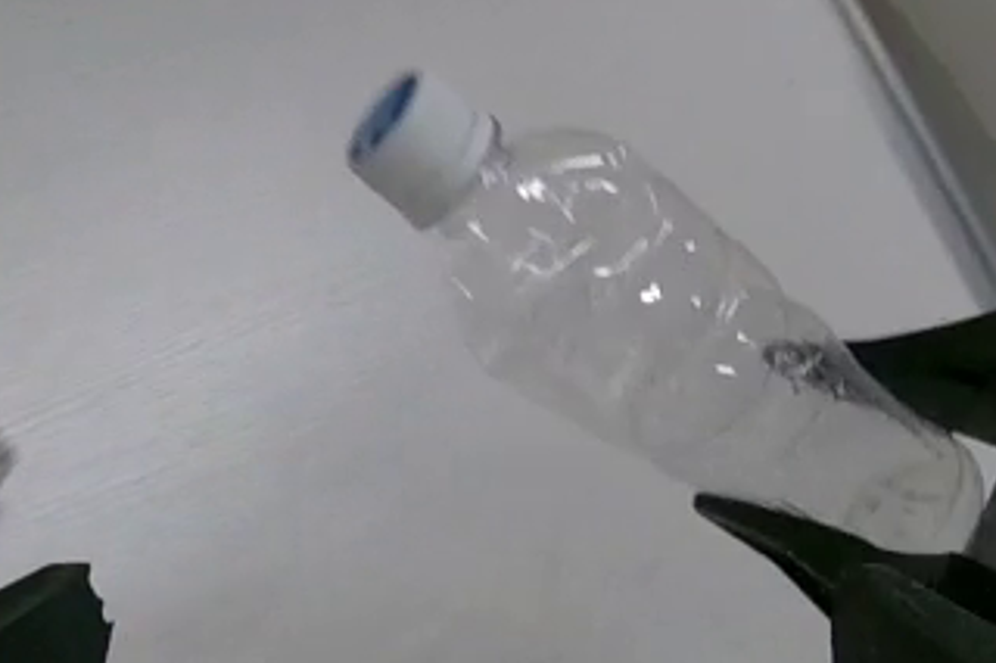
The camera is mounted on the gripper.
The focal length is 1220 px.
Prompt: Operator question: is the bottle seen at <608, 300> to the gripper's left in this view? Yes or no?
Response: No

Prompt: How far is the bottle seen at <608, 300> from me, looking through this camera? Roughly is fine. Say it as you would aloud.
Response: Three hundred millimetres

